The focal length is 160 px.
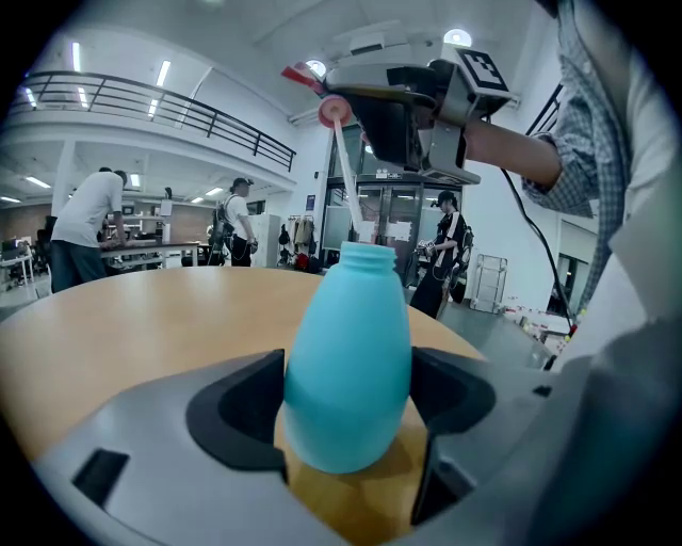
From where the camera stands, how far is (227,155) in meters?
2.621

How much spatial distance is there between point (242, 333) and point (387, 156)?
1.026ft

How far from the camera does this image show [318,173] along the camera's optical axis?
3.874m

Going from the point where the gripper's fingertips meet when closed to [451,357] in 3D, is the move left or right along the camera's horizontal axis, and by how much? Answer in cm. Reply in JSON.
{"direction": "right", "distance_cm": 3.7}

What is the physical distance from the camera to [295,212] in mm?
4321

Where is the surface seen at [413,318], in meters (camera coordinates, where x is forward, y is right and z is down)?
(0.337, 0.159, 0.102)

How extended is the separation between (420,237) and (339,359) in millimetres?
3797

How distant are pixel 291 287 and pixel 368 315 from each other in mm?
419

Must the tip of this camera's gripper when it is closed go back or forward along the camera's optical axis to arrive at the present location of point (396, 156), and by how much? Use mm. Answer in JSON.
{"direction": "forward", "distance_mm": 59}

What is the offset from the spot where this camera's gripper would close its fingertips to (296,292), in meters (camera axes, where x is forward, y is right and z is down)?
(0.300, -0.129, -0.001)

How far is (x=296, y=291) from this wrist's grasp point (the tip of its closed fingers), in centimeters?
33.2

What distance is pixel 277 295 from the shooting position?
0.367 metres

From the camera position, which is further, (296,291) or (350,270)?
(296,291)

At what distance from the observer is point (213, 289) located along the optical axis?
0.339 m

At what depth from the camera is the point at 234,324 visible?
0.221 metres

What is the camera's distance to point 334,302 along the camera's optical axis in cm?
6.4

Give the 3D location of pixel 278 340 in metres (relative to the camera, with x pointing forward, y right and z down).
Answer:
(0.207, -0.090, 0.095)

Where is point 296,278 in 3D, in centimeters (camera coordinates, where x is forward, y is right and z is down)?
(54.8, -16.2, 2.1)

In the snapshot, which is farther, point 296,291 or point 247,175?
point 247,175

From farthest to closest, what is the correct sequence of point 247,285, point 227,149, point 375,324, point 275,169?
1. point 275,169
2. point 227,149
3. point 247,285
4. point 375,324

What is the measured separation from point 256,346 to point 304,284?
317 millimetres

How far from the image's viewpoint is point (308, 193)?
4.090 m

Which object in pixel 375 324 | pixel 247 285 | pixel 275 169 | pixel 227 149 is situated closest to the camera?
pixel 375 324

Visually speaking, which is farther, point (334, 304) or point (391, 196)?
point (391, 196)

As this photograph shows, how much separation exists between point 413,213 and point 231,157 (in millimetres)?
4327

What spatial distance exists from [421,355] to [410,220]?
12.522 feet

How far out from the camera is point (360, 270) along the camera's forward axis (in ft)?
0.217
